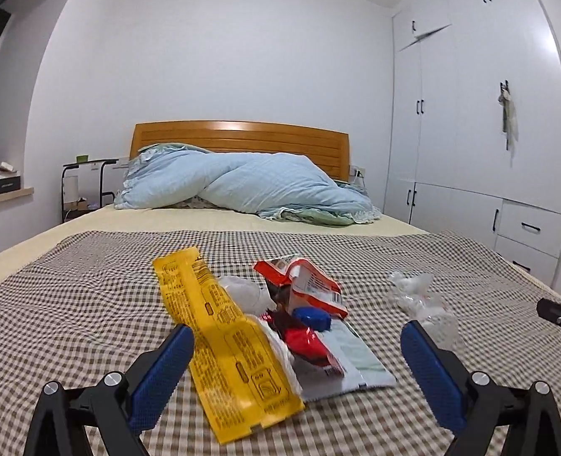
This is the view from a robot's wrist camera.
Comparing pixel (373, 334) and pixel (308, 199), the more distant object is pixel (308, 199).
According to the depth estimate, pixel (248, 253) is 65 centimetres from the camera.
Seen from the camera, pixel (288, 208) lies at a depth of 114 centimetres.
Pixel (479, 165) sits 117 centimetres from the camera.
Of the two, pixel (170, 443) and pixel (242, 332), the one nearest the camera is pixel (170, 443).
